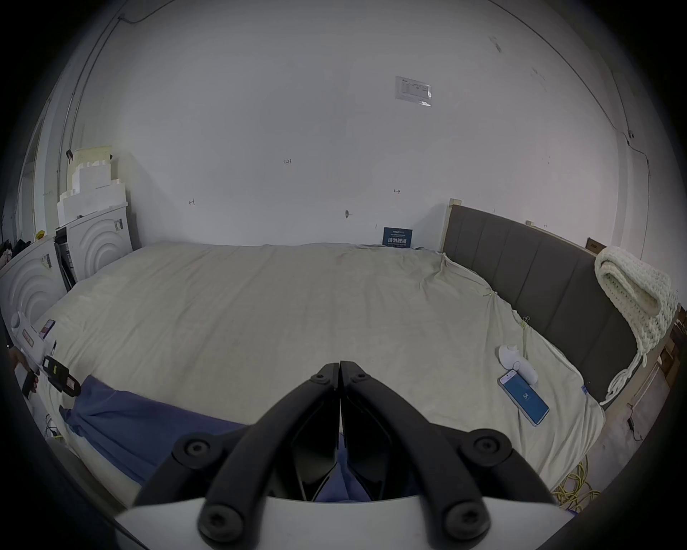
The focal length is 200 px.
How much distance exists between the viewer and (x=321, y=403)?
7.1 centimetres

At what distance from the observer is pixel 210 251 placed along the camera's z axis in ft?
3.086

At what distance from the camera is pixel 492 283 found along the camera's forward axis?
0.660 m

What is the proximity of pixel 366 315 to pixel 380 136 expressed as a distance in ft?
3.131

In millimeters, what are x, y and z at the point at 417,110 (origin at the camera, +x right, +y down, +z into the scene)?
(416, -932, 856)

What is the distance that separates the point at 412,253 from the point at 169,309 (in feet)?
3.511

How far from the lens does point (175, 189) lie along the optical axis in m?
0.947

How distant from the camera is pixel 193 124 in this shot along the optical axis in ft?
2.569

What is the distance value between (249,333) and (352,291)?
1.121ft

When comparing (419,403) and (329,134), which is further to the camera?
(329,134)

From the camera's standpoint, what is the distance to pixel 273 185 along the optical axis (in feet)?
3.319

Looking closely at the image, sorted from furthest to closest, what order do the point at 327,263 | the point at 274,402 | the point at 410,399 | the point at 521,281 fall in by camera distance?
the point at 327,263 → the point at 521,281 → the point at 410,399 → the point at 274,402

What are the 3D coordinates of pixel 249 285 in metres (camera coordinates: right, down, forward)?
(-0.321, 0.033, 0.644)

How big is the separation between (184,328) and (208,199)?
0.940m

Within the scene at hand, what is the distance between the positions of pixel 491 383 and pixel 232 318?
643mm

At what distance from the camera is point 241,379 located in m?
0.327

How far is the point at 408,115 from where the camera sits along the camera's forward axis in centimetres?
87.0

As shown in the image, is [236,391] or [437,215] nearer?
[236,391]

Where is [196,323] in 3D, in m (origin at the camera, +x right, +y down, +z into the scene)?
(-0.389, 0.125, 0.436)

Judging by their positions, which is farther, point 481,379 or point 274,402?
point 481,379

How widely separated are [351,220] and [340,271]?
45.5 cm

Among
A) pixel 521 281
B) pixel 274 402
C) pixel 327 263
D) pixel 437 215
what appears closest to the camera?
pixel 274 402

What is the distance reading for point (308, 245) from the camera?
1078 millimetres
